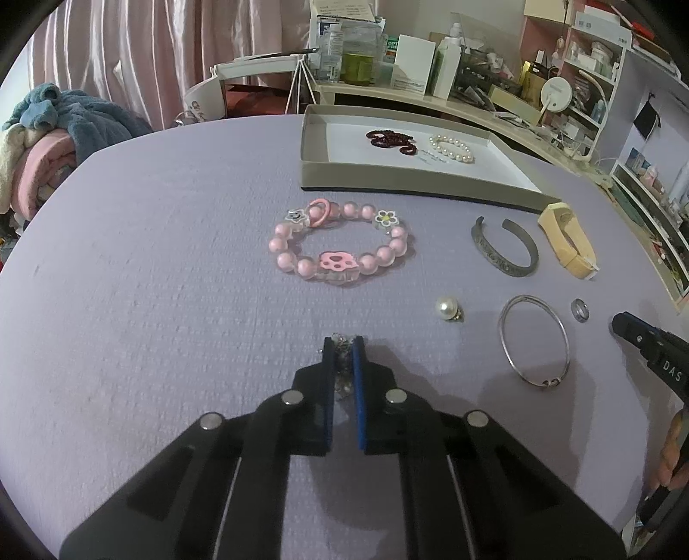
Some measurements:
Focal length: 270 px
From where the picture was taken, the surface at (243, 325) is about 134 mm away.
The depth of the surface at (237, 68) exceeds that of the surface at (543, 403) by 323 mm.
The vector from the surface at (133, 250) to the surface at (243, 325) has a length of 125 mm.
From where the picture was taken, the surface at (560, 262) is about 194 mm away.
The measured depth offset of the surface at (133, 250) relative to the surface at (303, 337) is 26 mm.
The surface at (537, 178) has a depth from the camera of 263 mm.
